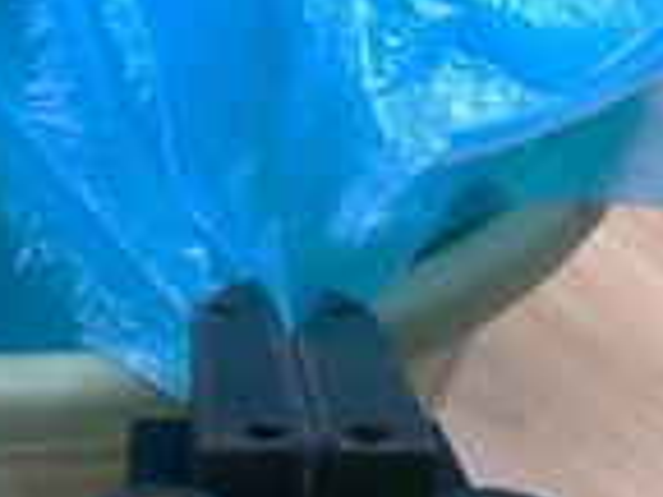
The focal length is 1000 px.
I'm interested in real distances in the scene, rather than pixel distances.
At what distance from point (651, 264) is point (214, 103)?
1.142 ft

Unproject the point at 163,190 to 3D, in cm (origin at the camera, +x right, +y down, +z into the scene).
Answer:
(-2.1, -0.7, 12.2)

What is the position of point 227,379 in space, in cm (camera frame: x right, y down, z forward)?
(-0.9, 1.2, 8.7)

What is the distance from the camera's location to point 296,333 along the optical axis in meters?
0.098

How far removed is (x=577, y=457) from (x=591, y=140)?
25.2cm

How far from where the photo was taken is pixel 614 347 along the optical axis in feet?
1.335

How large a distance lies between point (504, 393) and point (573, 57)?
26.9 centimetres

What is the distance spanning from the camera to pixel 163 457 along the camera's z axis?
0.089 metres

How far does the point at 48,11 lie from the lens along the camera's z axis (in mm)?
142

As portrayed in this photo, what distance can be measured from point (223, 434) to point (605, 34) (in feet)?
0.252

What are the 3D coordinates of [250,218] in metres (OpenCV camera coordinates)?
(-0.010, -0.003, 0.116)

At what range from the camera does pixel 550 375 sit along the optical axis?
15.44 inches

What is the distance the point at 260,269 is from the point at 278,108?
2.5 centimetres

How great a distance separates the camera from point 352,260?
10.8cm

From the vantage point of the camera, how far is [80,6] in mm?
141

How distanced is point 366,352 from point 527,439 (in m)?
0.289

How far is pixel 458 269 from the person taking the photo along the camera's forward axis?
4.88 inches

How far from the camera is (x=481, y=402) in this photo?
378mm
